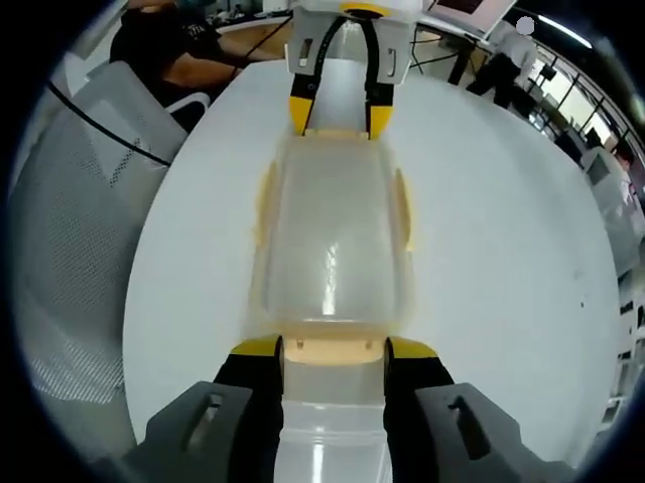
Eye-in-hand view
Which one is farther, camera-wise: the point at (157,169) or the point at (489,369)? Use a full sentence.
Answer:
Of the two, the point at (157,169) and the point at (489,369), the farther is the point at (157,169).
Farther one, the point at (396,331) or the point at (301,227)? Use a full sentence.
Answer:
Between the point at (396,331) and the point at (301,227), the one lying at greater depth is the point at (301,227).
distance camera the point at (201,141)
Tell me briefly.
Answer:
The depth of the point at (201,141) is 20.4 cm.
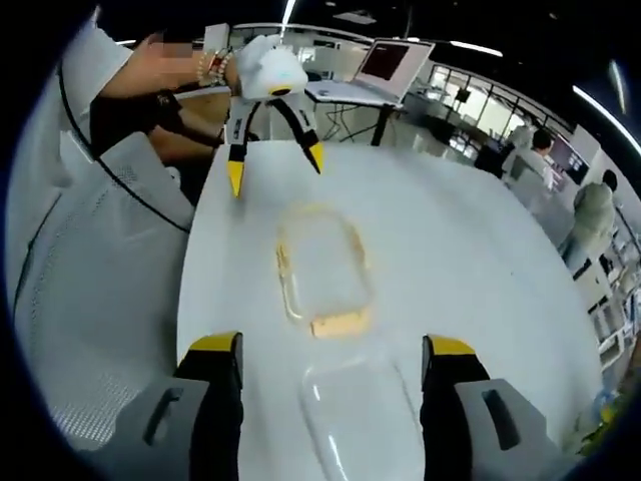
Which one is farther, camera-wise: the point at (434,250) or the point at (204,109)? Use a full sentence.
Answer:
Of the two, the point at (434,250) and the point at (204,109), the farther is the point at (204,109).
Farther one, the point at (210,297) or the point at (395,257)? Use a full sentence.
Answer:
Between the point at (210,297) and the point at (395,257), the one lying at greater depth is the point at (395,257).
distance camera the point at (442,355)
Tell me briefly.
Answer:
The depth of the point at (442,355) is 7.9 cm.
